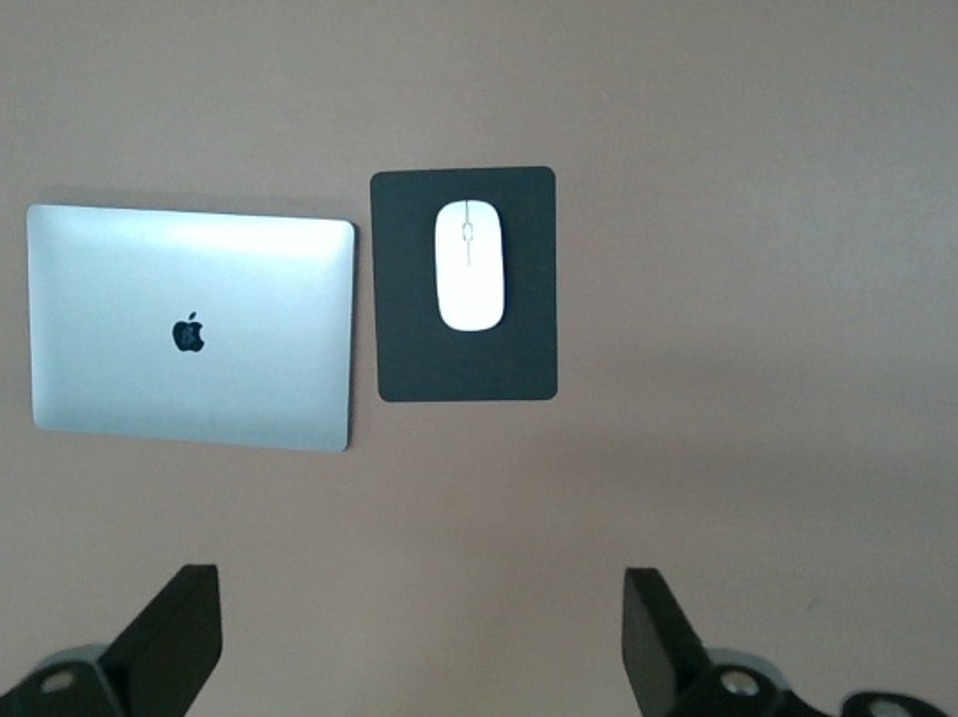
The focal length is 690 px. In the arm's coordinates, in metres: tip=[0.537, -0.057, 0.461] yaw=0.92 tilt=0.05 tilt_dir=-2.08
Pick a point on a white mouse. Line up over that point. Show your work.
White mouse: pixel (468, 262)
Spot straight below the gripper: (479, 363)
Offset right in the image ≈ -0.008 m
Offset up in the image ≈ 0.091 m
Image right, in the arm's axes = (cos(yaw), sin(yaw)) = (cos(0.92), sin(0.92)) = (0.606, 0.796)
Image up, in the arm's axes = (-sin(yaw), cos(yaw)) = (-0.796, 0.606)
Move = offset right × image right + offset up × image up = -0.008 × (0.606, 0.796) + 0.091 × (-0.796, 0.606) = (-0.077, 0.049) m
Goal = tip + move = (0.537, -0.057) + (-0.077, 0.049) = (0.460, -0.008) m
Distance to move = √((-0.077)² + 0.049²) = 0.091 m
Lined up before the move (within 0.02 m)? 0.091 ≥ 0.02, so no
